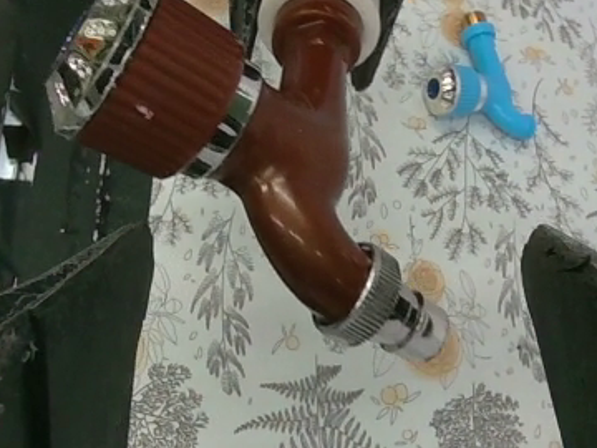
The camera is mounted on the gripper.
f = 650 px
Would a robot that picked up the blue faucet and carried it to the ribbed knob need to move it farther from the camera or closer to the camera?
Closer.

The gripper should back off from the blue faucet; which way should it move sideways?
Left.

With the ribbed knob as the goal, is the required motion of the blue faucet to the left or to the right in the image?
Left.

